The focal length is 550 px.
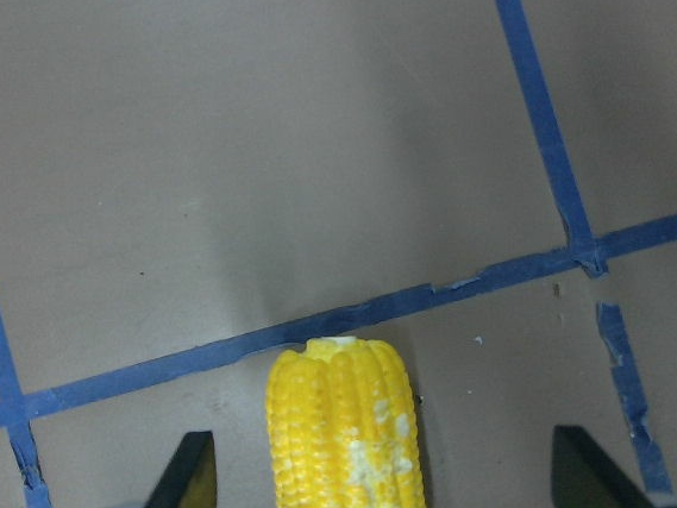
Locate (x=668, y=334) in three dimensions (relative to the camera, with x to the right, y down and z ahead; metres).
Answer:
(0.129, 0.032, 0.215)

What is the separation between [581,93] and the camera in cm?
21.7

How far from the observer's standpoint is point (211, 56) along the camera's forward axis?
0.221 metres

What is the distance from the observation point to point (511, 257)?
21.7 centimetres

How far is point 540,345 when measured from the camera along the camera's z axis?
0.216 m

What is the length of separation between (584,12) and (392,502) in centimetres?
19.7

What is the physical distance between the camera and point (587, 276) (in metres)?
0.216

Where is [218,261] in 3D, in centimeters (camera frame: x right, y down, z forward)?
(-4.8, 0.3, 22.0)

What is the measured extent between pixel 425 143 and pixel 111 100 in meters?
0.128

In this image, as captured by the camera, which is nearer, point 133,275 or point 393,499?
point 393,499

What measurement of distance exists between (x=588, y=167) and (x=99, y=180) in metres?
0.195

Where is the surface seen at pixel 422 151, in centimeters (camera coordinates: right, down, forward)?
(3.4, -4.1, 21.8)

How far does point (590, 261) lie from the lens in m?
0.216

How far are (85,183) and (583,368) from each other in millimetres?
211

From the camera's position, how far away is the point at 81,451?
221mm

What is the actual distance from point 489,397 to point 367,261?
72 millimetres

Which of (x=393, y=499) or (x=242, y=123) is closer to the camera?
(x=393, y=499)

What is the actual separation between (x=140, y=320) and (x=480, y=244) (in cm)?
13.8

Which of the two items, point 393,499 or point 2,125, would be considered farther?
point 2,125

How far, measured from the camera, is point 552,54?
8.54 inches

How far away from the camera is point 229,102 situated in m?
0.220
